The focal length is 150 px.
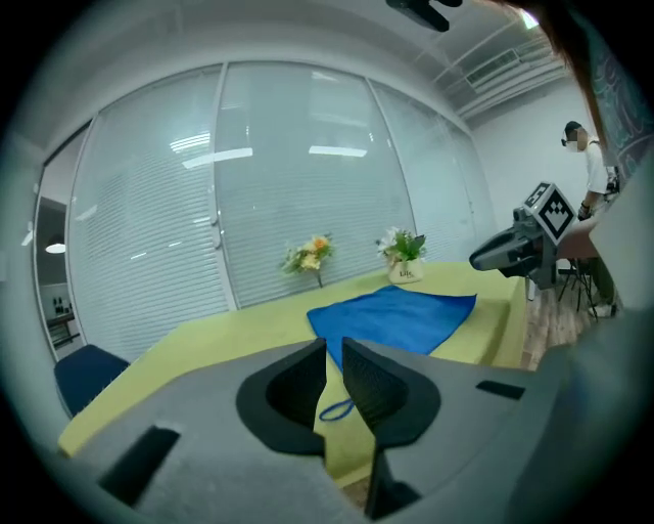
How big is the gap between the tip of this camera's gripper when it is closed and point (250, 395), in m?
0.076

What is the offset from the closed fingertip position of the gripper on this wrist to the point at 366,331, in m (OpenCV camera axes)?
(0.056, 0.074, 0.159)

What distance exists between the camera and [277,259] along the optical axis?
2.086ft

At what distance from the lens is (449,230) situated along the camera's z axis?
110.9 cm

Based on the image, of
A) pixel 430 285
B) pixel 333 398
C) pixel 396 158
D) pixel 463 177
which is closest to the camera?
pixel 333 398

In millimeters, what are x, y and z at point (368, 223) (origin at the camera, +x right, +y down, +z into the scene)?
(195, -207, 802)

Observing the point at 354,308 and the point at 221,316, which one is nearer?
the point at 354,308

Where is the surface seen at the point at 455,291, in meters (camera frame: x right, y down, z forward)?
(0.322, 0.076, 0.339)

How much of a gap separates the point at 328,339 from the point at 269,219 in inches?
21.52

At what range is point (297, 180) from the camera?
2.174 ft

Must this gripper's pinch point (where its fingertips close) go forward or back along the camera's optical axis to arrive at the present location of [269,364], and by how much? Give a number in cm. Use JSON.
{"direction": "back", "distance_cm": 4.1}

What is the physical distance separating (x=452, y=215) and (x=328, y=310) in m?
1.420

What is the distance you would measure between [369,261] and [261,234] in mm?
544

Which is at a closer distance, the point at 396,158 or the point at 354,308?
the point at 354,308

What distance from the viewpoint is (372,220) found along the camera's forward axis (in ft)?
2.666

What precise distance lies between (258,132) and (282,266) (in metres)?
0.675

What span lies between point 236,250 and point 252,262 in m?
0.085

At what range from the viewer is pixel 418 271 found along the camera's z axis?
0.493 m

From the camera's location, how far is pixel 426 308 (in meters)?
0.292

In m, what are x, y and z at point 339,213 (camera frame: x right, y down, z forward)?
(0.038, -0.242, 0.742)

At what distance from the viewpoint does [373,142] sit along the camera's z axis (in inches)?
32.51

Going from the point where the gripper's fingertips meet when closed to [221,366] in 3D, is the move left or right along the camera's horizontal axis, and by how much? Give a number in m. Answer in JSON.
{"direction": "left", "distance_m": 0.067}

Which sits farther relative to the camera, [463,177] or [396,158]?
[463,177]

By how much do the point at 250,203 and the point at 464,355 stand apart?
0.777 metres

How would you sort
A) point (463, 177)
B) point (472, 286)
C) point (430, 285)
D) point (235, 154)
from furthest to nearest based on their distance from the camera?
point (463, 177) > point (235, 154) > point (430, 285) > point (472, 286)

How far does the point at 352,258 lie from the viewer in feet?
2.516

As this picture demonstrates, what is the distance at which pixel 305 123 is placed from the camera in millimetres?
666
